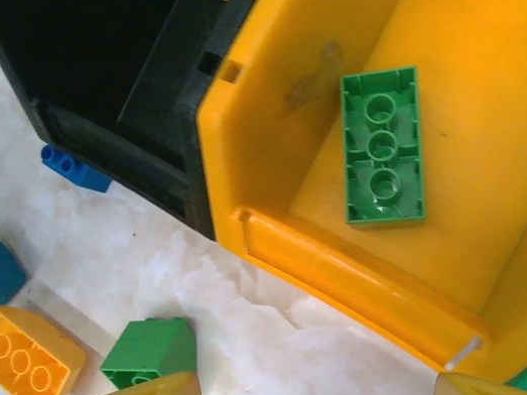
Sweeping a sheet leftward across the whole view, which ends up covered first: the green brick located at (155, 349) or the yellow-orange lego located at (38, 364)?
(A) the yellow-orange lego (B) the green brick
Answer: (B) the green brick
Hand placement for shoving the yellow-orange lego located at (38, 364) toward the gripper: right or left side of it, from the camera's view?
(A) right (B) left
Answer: (B) left
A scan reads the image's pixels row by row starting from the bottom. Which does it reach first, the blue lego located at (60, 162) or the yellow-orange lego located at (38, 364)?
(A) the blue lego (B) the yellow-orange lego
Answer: (B) the yellow-orange lego
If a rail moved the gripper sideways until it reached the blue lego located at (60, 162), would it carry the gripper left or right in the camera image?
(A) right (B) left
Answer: (B) left
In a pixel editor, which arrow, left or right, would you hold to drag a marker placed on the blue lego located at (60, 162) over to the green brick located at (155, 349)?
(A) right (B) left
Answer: (A) right
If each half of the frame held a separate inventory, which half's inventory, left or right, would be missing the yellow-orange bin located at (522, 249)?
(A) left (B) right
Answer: (A) left
